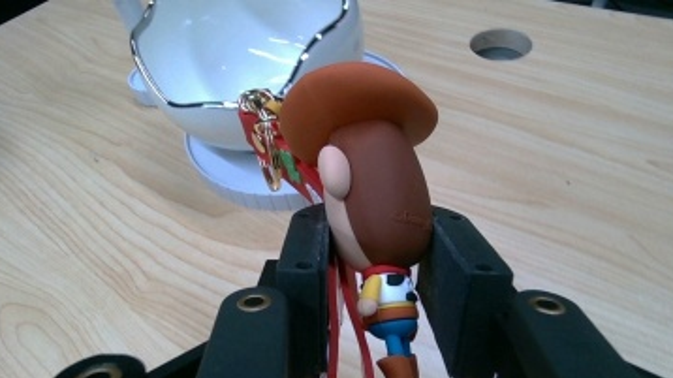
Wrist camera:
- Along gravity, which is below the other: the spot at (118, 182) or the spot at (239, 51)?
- The spot at (118, 182).
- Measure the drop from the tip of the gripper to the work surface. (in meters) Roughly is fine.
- 0.10 m.
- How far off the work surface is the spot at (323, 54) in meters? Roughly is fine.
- 0.08 m.
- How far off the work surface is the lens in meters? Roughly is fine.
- 0.20 m.
